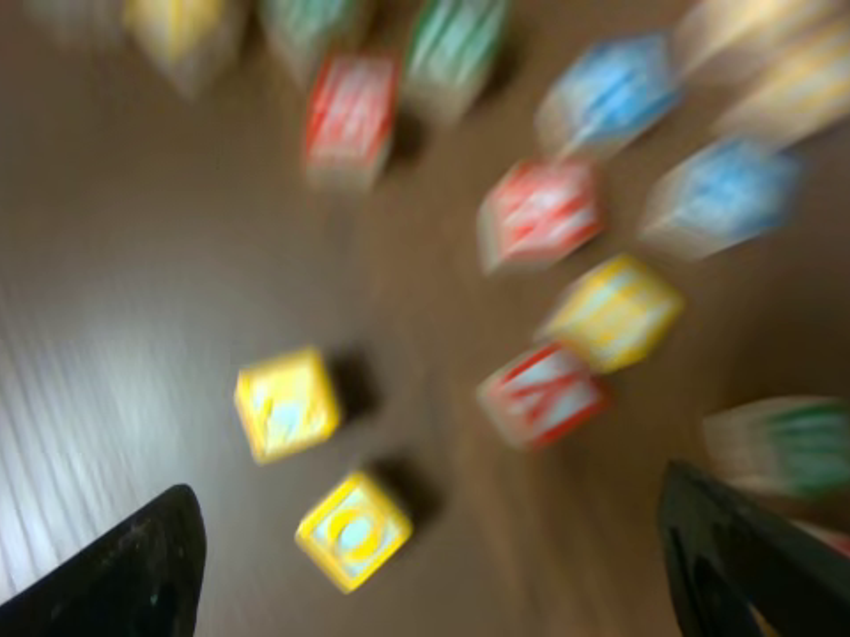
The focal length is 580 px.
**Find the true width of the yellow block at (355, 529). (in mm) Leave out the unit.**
33

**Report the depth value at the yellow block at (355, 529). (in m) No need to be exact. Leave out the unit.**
0.20

